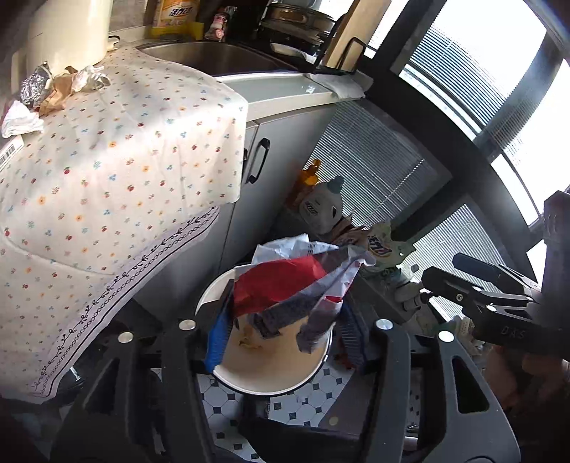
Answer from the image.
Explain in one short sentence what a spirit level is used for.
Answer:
A spirit level is used to check whether a surface is perfectly horizontal or vertical.
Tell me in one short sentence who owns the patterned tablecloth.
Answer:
The photo can't tell me who owns the tablecloth.
What is the Euclidean distance between point (419, 308) and the white round bin at (228, 378) in mm? Return JSON.
Answer:
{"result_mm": 934}
please estimate depth for the white round bin at (228, 378)
I need it in mm. Return JSON.
Answer:
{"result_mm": 298}
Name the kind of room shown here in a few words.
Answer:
A home kitchen
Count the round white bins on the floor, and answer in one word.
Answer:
One
Find the real distance, not the image one, between point (172, 87) and point (144, 239). I need it in mm. Return JSON.
Answer:
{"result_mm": 213}
